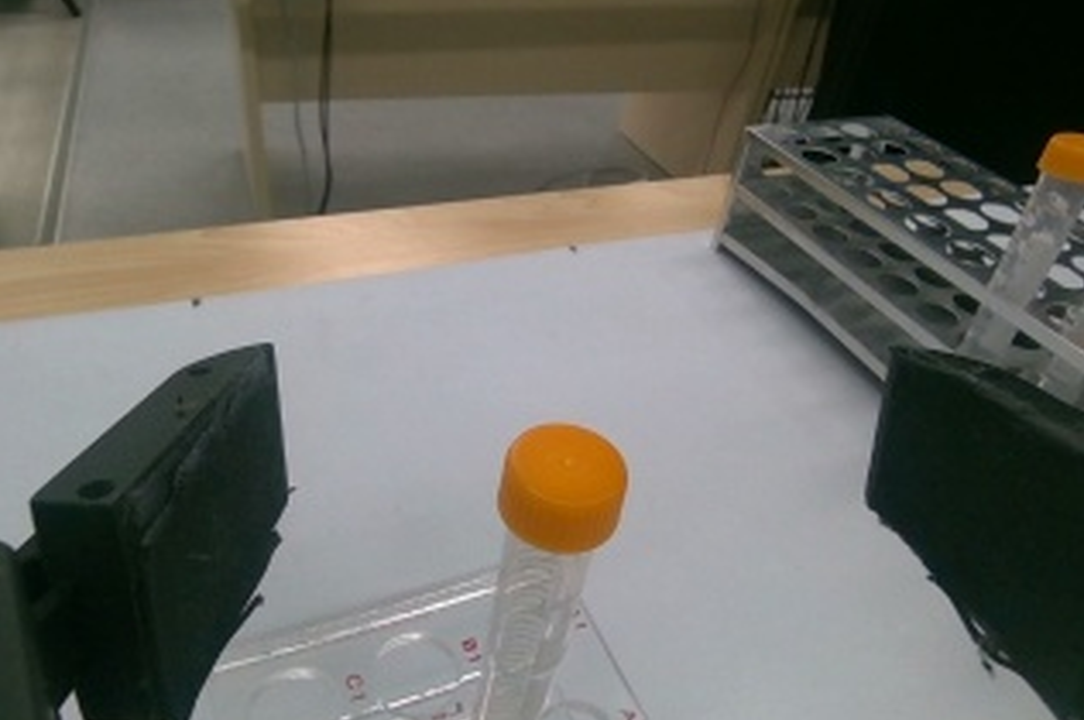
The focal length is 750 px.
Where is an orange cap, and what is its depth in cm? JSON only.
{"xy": [564, 474], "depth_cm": 12.3}
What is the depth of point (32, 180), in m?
1.827
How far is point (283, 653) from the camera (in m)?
0.220
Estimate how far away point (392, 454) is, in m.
0.286
